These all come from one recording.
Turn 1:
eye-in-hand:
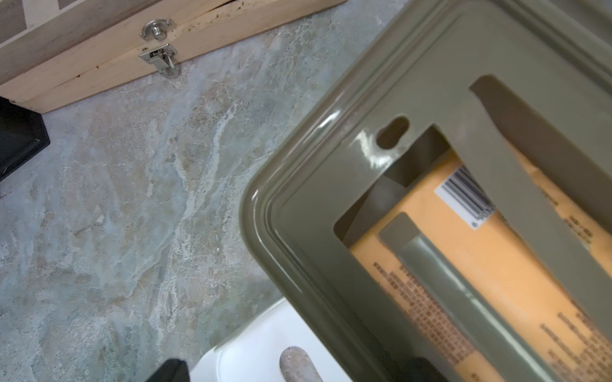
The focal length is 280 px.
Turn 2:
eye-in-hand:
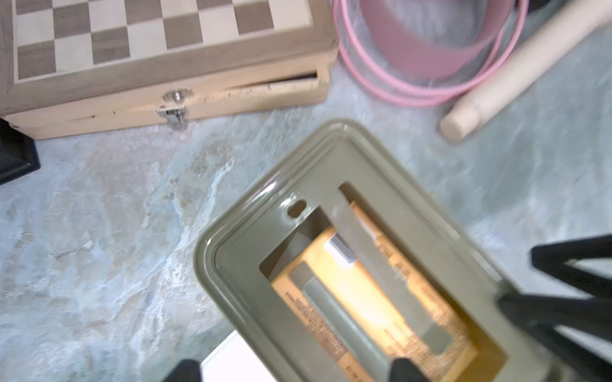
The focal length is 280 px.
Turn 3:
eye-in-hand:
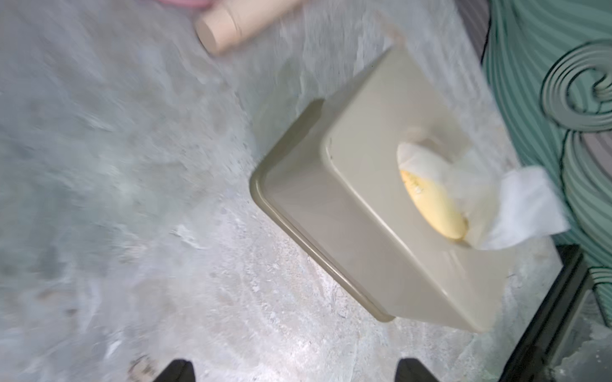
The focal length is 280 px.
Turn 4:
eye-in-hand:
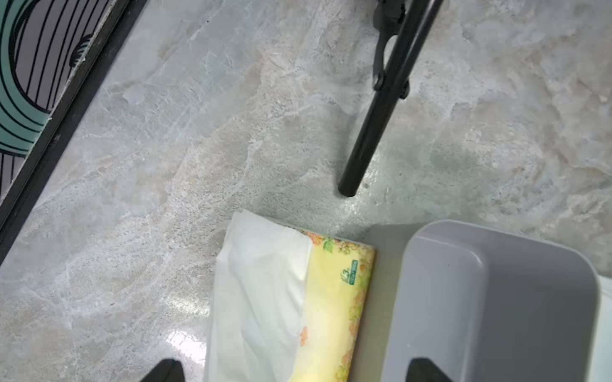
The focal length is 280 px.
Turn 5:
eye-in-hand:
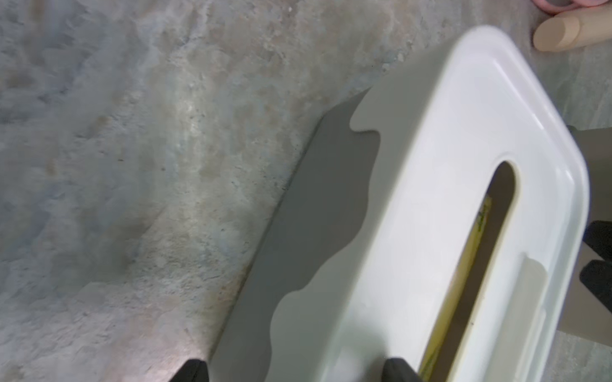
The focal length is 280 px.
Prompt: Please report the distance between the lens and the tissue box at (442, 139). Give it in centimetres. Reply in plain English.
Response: Looking through the camera, the tissue box at (442, 139) is about 10.7 centimeters away.

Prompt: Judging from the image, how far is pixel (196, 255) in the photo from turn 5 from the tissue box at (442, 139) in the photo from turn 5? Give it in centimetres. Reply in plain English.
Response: The Euclidean distance from pixel (196, 255) in the photo from turn 5 to the tissue box at (442, 139) in the photo from turn 5 measures 12.1 centimeters.

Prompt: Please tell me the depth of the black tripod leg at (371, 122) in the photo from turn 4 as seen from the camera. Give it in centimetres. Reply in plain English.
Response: The camera depth at the black tripod leg at (371, 122) in the photo from turn 4 is 19.9 centimeters.

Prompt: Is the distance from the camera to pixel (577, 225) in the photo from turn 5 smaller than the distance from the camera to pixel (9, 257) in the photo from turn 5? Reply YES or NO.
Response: NO

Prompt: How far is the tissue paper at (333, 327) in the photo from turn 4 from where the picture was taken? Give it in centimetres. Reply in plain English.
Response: The camera is separated from the tissue paper at (333, 327) in the photo from turn 4 by 17.6 centimeters.

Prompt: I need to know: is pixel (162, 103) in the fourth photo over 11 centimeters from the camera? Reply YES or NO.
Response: YES

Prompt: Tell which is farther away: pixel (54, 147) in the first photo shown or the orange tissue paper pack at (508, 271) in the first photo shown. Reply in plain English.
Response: Checking pixel (54, 147) in the first photo shown against the orange tissue paper pack at (508, 271) in the first photo shown, the farther from the camera turns out to be pixel (54, 147) in the first photo shown.

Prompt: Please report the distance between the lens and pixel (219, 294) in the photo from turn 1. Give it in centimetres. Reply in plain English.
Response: Pixel (219, 294) in the photo from turn 1 has a depth from the camera of 20.5 centimeters.

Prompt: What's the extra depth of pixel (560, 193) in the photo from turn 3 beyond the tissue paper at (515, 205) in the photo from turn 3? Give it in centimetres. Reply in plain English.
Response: Along the optical axis, pixel (560, 193) in the photo from turn 3 is offset behind the tissue paper at (515, 205) in the photo from turn 3 by 30.6 centimeters.

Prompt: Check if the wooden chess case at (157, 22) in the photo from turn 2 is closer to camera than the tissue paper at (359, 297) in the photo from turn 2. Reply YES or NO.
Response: NO

